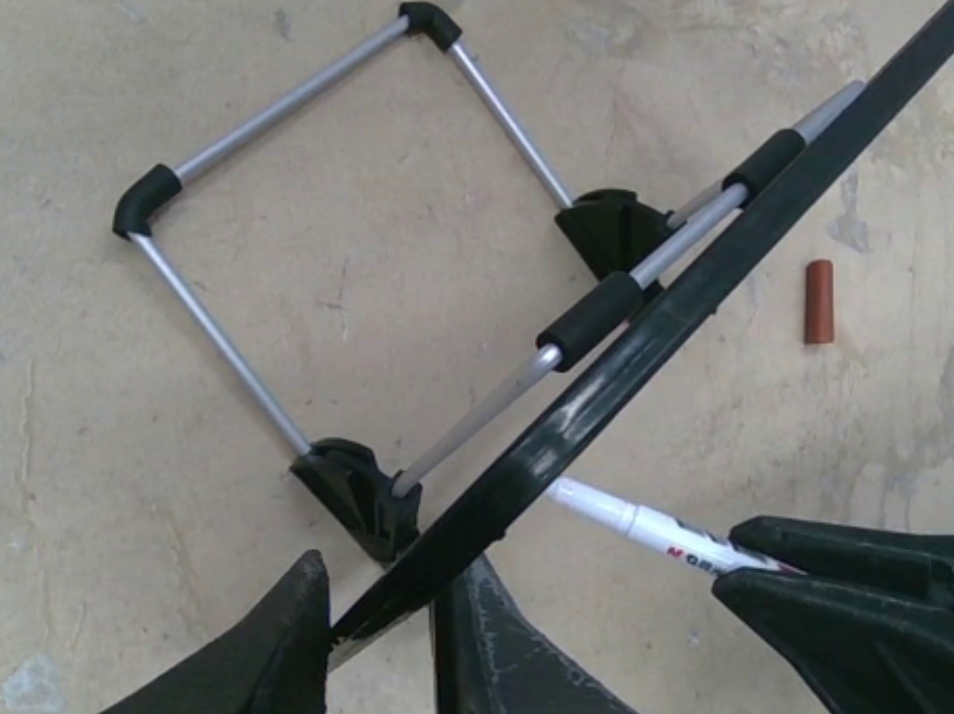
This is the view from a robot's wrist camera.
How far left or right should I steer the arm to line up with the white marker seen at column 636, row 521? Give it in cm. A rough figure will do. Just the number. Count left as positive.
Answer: -6
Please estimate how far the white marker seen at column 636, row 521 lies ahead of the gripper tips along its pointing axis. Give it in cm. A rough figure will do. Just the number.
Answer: 5
